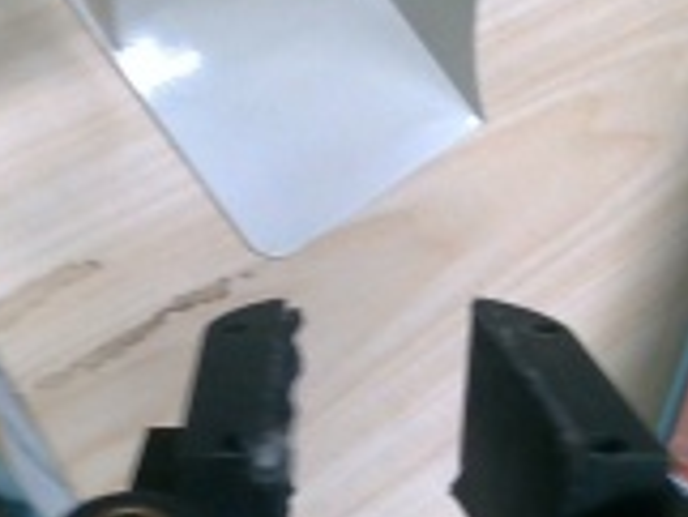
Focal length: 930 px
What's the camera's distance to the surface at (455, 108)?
Somewhere near 29.7 cm.
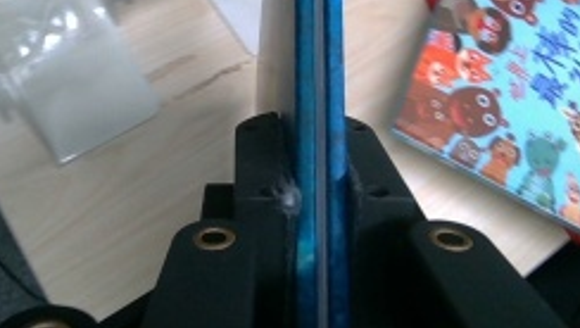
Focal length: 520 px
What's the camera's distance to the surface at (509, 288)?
Somewhere near 6.6 cm.
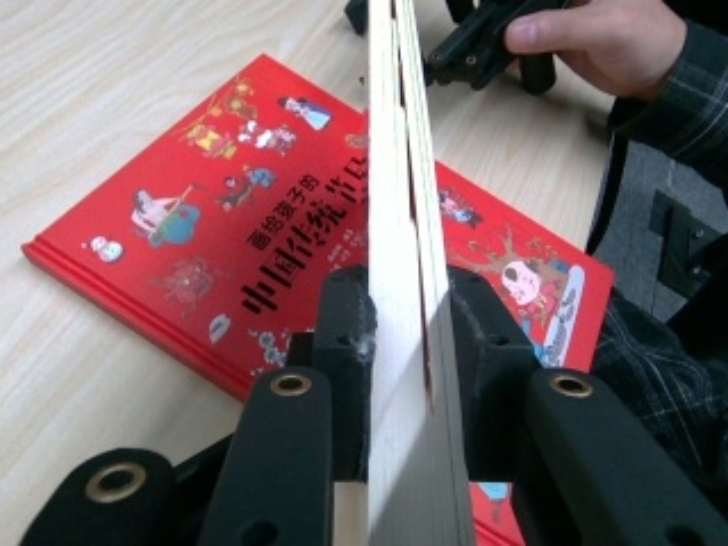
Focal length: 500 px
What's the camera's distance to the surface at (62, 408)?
Somewhere near 18.5 cm.
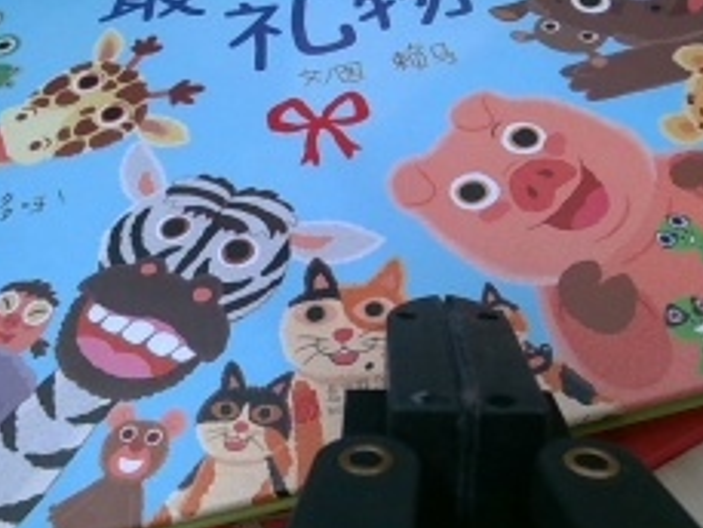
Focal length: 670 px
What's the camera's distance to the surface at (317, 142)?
Somewhere near 14.8 cm.
